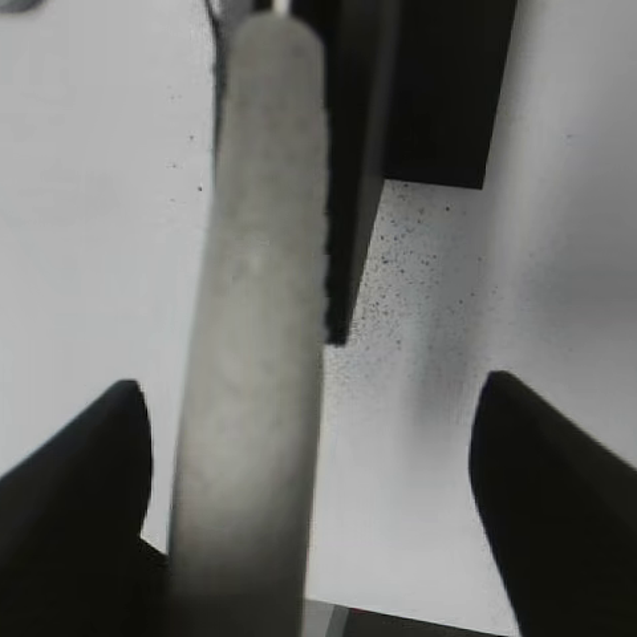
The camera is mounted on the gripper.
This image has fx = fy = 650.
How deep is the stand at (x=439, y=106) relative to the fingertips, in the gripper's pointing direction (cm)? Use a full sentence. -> The forward offset of the stand at (x=439, y=106) from the gripper's fingertips along the gripper's pointing direction is 9.4 cm.
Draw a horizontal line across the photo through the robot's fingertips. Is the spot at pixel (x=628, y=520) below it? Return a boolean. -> True.
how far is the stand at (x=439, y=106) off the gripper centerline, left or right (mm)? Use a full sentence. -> To line the gripper up with the stand at (x=439, y=106), it needs to move 39 mm to the right.
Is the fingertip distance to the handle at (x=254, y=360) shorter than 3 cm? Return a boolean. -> False
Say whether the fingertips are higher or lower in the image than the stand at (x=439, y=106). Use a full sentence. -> In the image, the fingertips appear lower than the stand at (x=439, y=106).
